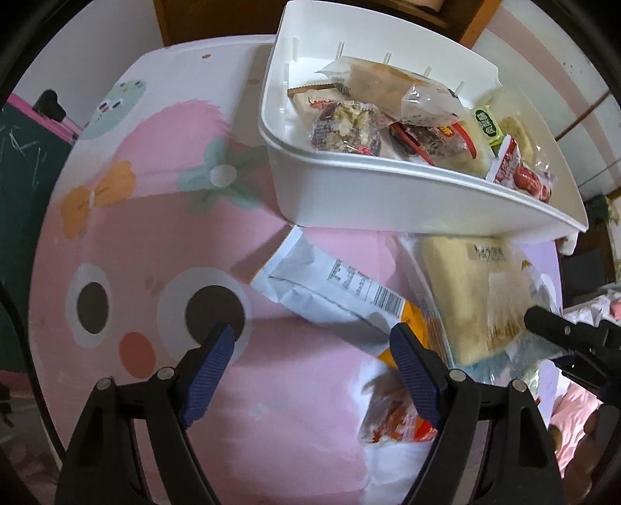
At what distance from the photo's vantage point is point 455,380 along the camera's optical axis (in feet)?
0.218

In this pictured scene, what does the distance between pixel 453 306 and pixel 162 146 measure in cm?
25.6

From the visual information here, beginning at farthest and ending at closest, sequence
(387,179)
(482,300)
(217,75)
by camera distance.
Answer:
(217,75) → (482,300) → (387,179)

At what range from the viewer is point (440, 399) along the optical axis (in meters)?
0.062

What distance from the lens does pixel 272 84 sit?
0.270 ft

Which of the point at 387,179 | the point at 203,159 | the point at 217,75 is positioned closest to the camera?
the point at 387,179

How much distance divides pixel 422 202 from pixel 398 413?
0.124 meters

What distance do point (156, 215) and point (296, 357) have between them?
0.142 m

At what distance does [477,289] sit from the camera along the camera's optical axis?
0.129 meters

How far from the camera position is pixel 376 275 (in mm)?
158

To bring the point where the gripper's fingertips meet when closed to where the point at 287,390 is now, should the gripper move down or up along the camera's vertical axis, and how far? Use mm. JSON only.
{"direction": "down", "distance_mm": 45}

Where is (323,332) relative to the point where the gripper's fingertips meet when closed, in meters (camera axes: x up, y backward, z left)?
(-0.008, -0.015, -0.010)

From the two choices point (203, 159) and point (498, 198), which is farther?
point (203, 159)

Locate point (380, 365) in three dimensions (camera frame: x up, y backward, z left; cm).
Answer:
(-6.8, -14.4, -4.8)

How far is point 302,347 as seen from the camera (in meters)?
0.142

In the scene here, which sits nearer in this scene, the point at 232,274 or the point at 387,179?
the point at 387,179

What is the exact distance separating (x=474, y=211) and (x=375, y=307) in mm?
83

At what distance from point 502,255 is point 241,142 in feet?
0.763

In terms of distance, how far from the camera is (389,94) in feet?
0.439

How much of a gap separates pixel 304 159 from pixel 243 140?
127 millimetres

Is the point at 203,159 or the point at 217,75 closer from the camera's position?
the point at 203,159

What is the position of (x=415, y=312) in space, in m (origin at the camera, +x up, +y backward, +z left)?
(-0.030, -0.133, -0.064)

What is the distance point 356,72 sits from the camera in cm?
14.4

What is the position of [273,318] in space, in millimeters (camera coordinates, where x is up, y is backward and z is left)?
(-34, -144, 22)

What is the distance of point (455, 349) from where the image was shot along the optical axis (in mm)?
114

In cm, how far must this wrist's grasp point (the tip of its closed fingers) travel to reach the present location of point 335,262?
3.9

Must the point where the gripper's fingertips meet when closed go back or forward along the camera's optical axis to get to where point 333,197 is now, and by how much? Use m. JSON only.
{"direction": "back", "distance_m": 0.022}
